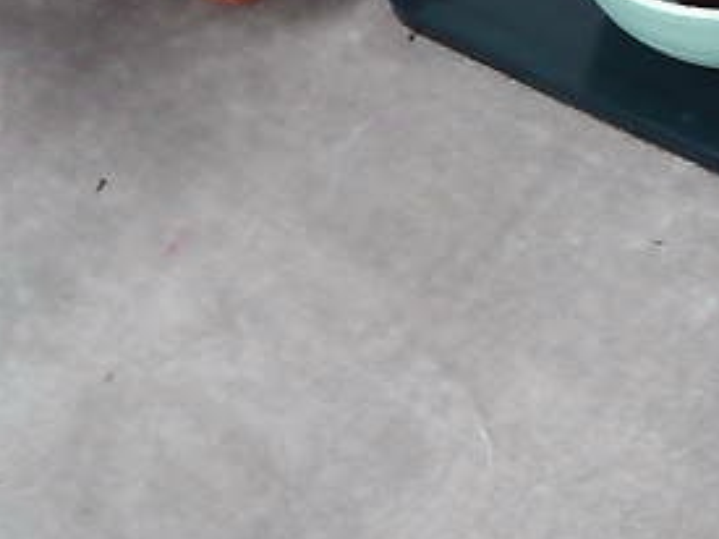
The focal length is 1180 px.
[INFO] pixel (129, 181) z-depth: 0.424 meters.
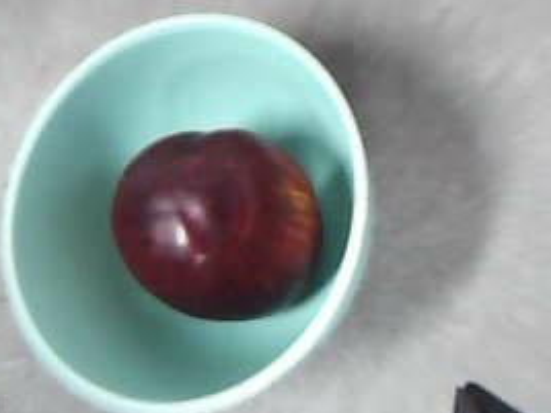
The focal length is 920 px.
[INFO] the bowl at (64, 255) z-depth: 0.320 meters.
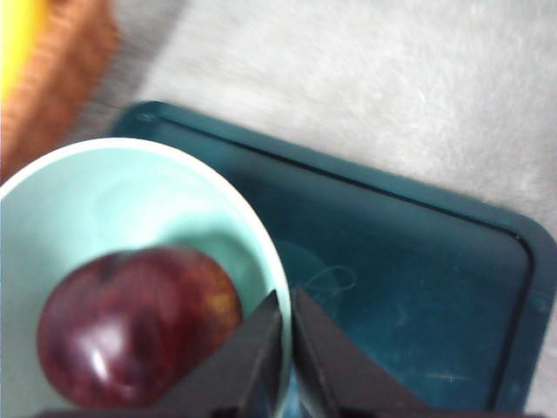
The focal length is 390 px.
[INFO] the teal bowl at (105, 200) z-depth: 0.161 meters.
